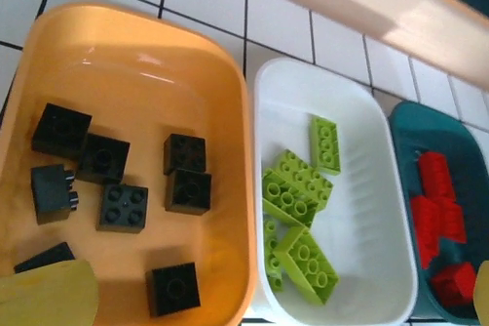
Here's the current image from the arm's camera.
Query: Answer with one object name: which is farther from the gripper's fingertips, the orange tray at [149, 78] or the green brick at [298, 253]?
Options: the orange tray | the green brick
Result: the orange tray
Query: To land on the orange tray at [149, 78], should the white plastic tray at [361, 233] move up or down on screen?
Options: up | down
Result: up
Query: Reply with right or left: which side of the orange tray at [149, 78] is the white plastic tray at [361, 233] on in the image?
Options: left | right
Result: right
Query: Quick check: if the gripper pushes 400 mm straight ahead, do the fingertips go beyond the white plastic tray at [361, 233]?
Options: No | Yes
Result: Yes
